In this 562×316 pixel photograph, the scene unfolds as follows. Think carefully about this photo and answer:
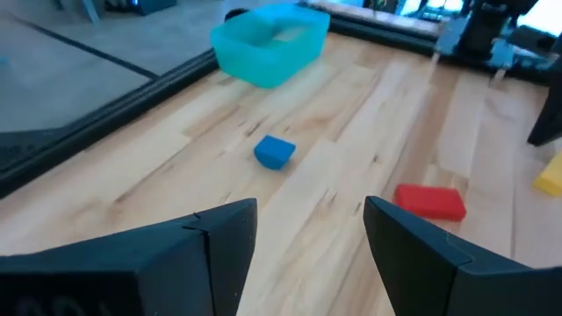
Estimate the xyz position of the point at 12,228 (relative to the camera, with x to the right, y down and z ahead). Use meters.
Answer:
(-0.253, 0.063, 0.263)

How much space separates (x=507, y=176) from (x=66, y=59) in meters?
3.00

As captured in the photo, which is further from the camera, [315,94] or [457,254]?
[315,94]

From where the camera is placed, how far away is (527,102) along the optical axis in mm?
439

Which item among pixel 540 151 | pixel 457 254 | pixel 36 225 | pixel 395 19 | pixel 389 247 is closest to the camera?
pixel 457 254

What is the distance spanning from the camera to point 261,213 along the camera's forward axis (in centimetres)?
28.1

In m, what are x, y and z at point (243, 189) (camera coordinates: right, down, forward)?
(-0.043, 0.030, 0.303)

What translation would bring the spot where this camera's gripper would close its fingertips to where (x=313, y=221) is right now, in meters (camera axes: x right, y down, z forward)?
(0.019, 0.040, 0.167)

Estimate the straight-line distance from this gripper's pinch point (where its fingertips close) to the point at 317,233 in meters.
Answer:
0.17

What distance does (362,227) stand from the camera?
273 mm

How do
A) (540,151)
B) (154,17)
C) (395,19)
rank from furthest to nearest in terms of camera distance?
1. (154,17)
2. (395,19)
3. (540,151)

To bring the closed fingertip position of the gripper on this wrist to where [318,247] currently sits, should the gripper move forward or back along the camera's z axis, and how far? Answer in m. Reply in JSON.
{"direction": "forward", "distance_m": 0.147}

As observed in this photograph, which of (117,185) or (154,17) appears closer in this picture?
(117,185)

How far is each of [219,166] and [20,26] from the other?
144.77 inches

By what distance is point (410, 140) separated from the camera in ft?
1.20

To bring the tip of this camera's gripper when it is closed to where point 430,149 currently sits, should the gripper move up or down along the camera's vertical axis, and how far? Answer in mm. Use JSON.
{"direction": "up", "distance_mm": 34}

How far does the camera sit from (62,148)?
322 mm

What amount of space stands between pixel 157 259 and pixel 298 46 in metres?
0.45

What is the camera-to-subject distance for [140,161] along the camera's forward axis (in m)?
0.33

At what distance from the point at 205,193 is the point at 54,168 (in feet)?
0.59

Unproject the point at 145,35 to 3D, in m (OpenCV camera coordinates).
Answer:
(-1.336, -1.214, 2.723)

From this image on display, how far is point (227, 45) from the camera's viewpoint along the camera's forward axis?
425mm

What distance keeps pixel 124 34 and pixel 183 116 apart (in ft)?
9.71

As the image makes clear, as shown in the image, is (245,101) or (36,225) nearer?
(36,225)

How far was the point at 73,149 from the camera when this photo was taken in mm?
329

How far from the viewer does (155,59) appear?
2370 millimetres

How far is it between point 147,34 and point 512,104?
3.07 meters
